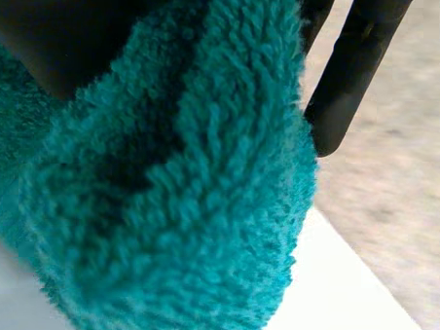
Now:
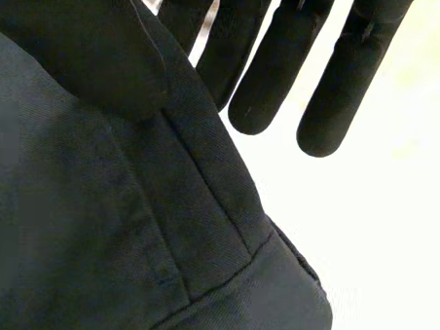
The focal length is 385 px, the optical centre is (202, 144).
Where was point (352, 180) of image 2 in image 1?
[327, 240]
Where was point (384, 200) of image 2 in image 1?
[357, 267]
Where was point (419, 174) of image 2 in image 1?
[394, 242]
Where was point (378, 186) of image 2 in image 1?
[349, 251]
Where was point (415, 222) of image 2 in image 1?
[387, 296]
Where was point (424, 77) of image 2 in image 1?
[406, 137]
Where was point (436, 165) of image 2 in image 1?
[413, 233]
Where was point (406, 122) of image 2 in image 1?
[384, 183]
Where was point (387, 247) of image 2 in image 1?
[372, 324]
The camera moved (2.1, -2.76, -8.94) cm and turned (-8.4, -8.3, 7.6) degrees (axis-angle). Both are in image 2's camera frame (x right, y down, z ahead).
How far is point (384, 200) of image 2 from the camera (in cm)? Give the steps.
In image 1: (357, 267)
Lens distortion: small
With the camera's turn undone = (357, 267) rotated by (8.4, 8.3, -7.6) degrees = (432, 188)
Disparity in x = 432 - 384 = 48 px
Pixels from centre = 432 - 202 = 230 px
Depth = (focal length × move right - pixels from centre × move ahead) / disparity = (385 × 2.1 - 230 × (-8.94)) / 48 = (808.5 - (-2056.2)) / 48 = 2864.7 / 48 = 59.7 cm
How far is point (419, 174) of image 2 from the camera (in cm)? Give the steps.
In image 1: (394, 242)
Lens distortion: small
With the camera's turn undone = (394, 242) rotated by (8.4, 8.3, -7.6) degrees = (473, 158)
Disparity in x = 473 - 419 = 54 px
Pixels from centre = 473 - 202 = 271 px
Depth = (focal length × move right - pixels from centre × move ahead) / disparity = (385 × 2.1 - 271 × (-8.94)) / 54 = (808.5 - (-2422.74)) / 54 = 3231.24 / 54 = 59.8 cm
